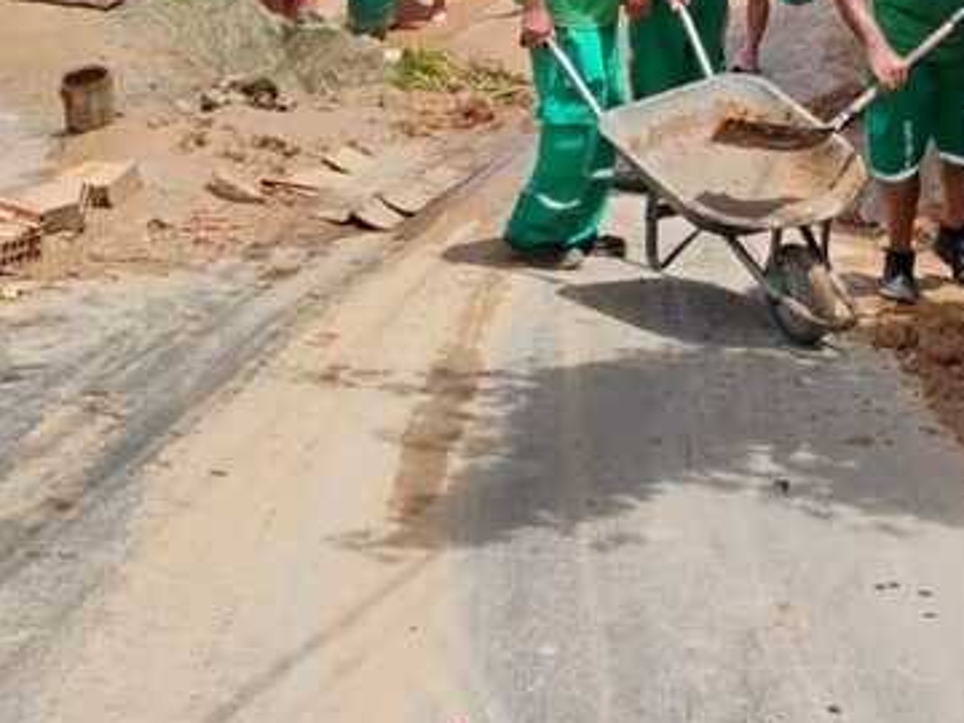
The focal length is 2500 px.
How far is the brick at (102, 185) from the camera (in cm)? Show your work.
Opposite edges: (66, 172), (138, 172)
Actual size ~ 27.0 cm
Apparent size = 138 - 66 = 72 px
Distance from the camera = focal length * actual size / apparent size = 2500 * 27.0 / 72 = 937.5 cm
